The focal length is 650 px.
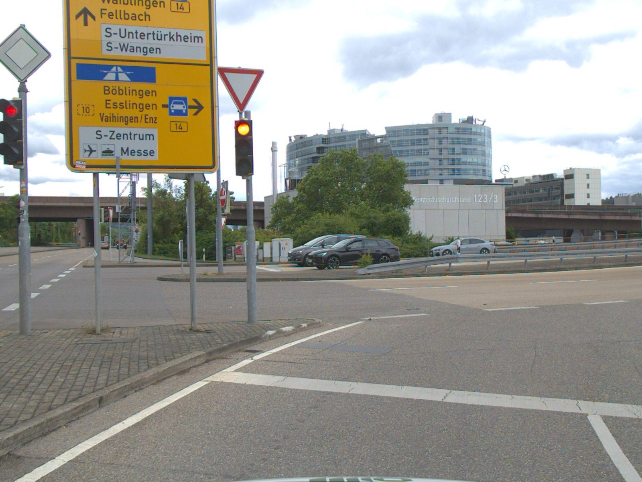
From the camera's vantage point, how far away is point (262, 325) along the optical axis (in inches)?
428

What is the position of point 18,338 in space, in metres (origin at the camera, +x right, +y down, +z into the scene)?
(-4.34, 1.33, 9.34)

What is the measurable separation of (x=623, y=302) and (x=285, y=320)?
8.51m

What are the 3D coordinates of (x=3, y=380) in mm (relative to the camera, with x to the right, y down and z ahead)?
(-3094, 1291, 6358)

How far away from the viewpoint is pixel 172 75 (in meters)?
10.1

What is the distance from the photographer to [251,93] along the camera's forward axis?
11.4 metres

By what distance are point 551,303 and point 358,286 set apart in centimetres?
658

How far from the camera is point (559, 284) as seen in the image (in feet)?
69.0

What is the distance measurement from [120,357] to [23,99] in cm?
437

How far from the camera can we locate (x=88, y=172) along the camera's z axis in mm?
9816

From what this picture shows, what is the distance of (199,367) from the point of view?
7.48 metres

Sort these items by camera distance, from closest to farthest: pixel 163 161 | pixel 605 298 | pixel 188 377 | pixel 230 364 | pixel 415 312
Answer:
pixel 188 377, pixel 230 364, pixel 163 161, pixel 415 312, pixel 605 298

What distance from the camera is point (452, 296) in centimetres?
1695

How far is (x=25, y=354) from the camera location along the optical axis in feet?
25.9

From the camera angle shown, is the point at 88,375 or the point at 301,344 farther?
the point at 301,344

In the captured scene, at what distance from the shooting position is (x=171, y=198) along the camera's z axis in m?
64.4

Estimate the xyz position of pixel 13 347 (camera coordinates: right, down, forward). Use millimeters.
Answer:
(-3950, 1306, 8364)

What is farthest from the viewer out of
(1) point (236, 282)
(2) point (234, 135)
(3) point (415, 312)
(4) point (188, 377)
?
(1) point (236, 282)

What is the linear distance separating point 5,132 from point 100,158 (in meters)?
1.31

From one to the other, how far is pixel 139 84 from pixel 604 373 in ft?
24.7

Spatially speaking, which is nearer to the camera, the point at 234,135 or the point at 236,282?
the point at 234,135

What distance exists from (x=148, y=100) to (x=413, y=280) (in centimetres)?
1521

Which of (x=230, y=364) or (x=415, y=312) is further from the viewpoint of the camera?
(x=415, y=312)
